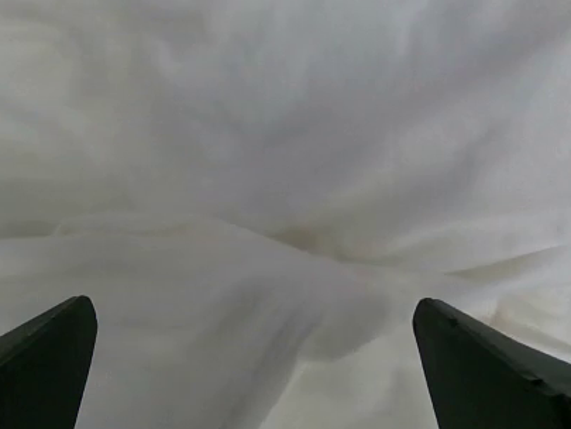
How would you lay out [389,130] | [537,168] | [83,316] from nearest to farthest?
1. [83,316]
2. [537,168]
3. [389,130]

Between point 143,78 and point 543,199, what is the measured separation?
0.143 m

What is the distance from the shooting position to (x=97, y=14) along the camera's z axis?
7.95 inches

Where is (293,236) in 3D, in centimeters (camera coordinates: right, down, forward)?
(0.3, 0.8, 20.6)

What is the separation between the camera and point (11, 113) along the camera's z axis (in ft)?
0.702

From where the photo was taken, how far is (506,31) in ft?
0.508

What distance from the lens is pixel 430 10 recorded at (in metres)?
0.166

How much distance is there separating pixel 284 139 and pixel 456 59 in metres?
0.067

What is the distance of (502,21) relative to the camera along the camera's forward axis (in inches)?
6.12

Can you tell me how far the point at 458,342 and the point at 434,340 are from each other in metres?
0.017

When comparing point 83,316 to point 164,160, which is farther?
point 164,160

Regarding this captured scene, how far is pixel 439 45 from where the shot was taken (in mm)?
166

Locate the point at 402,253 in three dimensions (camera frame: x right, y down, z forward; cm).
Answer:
(4.0, 1.3, 18.9)

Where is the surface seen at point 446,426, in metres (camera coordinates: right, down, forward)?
(0.037, 0.049, 0.127)

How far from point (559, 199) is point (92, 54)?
0.549ft

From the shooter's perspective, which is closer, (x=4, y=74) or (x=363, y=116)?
(x=363, y=116)

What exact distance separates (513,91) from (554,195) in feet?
0.109

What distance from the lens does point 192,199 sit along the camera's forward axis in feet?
0.704

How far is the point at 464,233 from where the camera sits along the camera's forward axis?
6.92 inches

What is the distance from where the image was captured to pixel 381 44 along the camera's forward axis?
0.582ft

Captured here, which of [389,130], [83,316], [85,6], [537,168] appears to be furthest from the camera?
[85,6]

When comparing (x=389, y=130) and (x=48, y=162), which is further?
(x=48, y=162)
